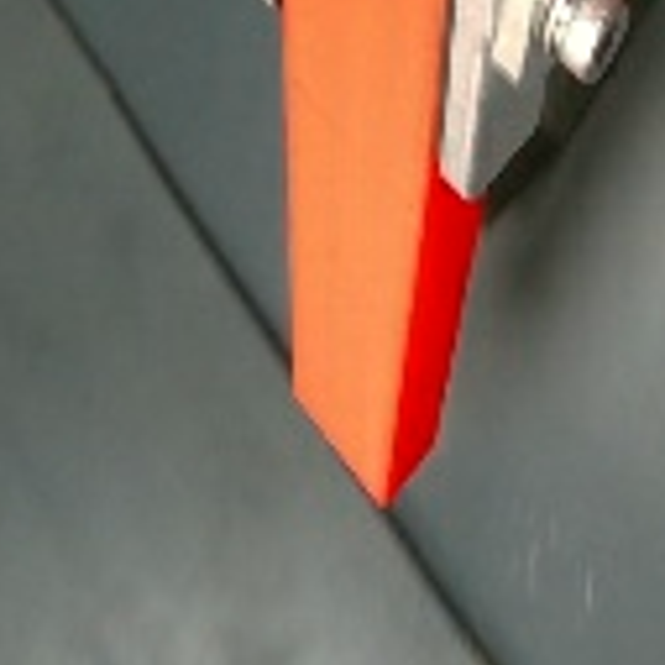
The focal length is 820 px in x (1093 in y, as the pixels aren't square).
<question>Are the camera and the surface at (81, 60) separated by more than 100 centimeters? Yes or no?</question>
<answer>No.</answer>
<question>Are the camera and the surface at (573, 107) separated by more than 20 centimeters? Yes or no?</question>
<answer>Yes.</answer>
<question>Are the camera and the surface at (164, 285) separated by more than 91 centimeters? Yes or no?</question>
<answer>No.</answer>
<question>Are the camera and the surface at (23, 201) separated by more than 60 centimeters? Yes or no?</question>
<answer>No.</answer>
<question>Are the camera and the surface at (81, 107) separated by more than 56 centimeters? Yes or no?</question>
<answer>No.</answer>
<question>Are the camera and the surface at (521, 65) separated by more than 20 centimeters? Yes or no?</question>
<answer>No.</answer>
